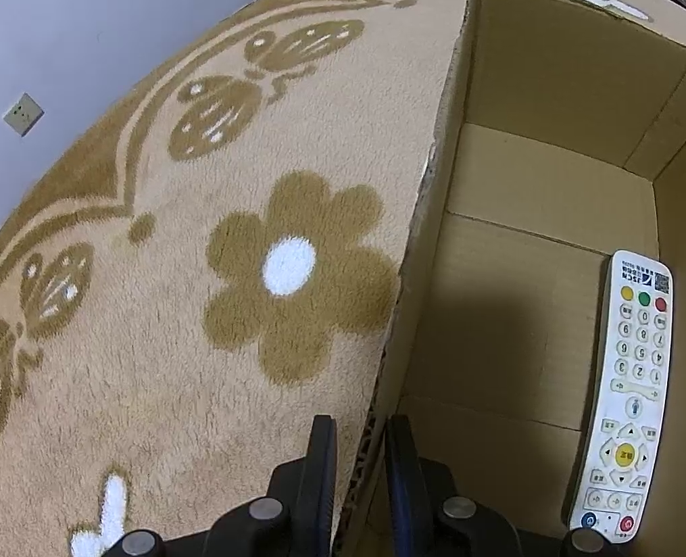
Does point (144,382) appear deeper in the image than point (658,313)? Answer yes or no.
Yes.
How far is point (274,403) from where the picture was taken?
About 7.9 inches.
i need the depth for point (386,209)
About 9.2 inches.
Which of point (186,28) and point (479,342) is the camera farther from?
Point (186,28).
